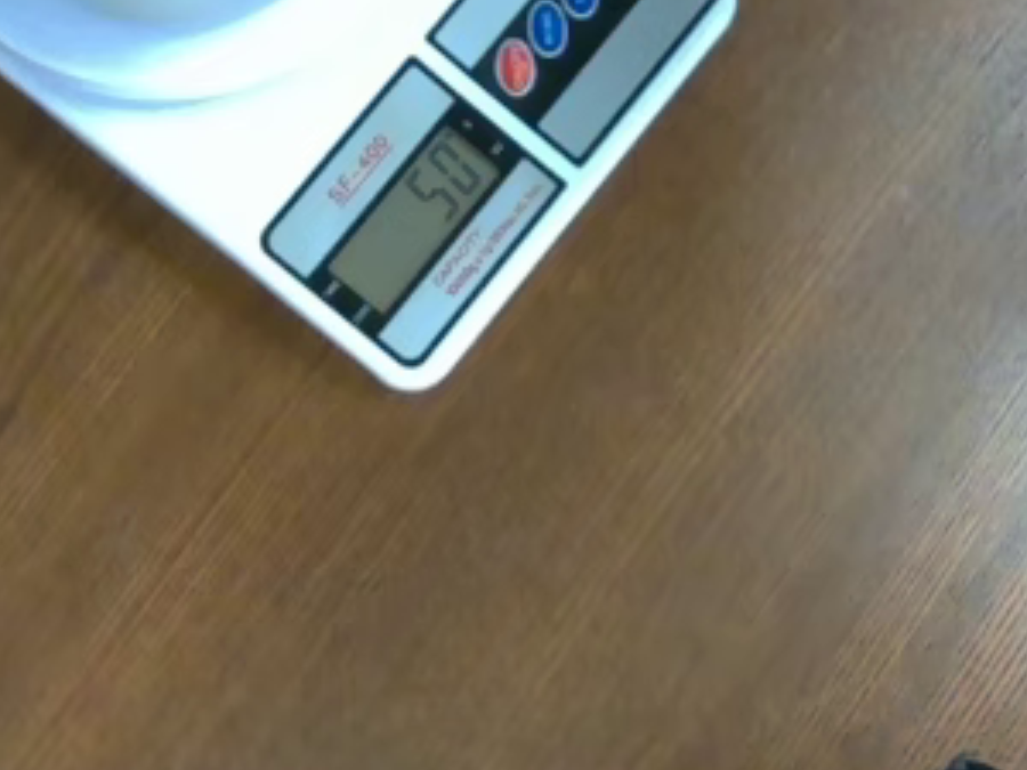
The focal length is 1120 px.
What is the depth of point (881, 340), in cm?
31.9
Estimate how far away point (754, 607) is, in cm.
31.2
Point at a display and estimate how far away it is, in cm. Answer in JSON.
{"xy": [446, 183], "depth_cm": 30.6}
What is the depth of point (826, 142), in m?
0.326
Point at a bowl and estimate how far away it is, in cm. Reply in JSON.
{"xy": [200, 5], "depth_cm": 26.0}
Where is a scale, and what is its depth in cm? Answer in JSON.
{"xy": [385, 128], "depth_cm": 30.4}
